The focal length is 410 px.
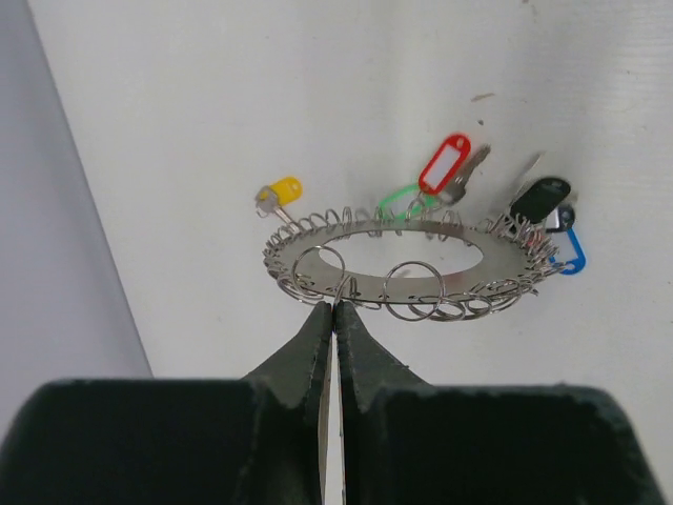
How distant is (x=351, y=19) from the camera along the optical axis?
11.39 inches

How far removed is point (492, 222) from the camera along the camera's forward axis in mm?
305

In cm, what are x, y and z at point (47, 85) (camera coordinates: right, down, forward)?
(-33.1, -19.6, 46.7)

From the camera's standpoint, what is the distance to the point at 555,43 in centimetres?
24.3

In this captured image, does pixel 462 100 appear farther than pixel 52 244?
No

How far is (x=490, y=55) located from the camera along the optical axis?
261 millimetres

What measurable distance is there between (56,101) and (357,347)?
541mm

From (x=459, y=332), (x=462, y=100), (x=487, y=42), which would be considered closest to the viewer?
(x=487, y=42)

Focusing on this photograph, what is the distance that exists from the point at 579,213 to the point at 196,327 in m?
0.458

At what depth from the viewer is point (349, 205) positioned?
0.357 m

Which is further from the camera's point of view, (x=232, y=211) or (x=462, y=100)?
(x=232, y=211)

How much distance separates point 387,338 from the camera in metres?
0.403

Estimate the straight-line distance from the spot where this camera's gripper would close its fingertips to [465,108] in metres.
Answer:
0.198

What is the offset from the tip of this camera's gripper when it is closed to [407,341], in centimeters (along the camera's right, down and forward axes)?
(6.7, 6.3, 24.5)

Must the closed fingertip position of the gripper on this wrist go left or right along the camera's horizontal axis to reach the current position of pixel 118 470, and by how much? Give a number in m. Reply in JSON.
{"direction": "left", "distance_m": 0.016}

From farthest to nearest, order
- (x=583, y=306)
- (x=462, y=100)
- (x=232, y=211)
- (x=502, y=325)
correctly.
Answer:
(x=232, y=211) → (x=502, y=325) → (x=583, y=306) → (x=462, y=100)

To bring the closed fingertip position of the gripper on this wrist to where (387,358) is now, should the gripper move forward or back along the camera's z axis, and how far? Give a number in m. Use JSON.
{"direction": "back", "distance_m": 0.058}

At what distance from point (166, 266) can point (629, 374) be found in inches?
19.18

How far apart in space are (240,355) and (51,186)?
308 mm

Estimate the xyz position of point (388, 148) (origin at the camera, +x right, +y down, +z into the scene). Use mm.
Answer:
(40, -83, 319)

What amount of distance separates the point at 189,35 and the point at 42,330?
1.329 feet

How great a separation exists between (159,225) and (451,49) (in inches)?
14.63

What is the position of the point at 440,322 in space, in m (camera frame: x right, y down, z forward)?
(0.092, 0.059, 0.368)

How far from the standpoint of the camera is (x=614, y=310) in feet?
0.968

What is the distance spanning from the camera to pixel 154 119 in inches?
16.38

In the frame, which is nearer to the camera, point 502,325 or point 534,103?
point 534,103

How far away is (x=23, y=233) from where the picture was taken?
47.5 centimetres
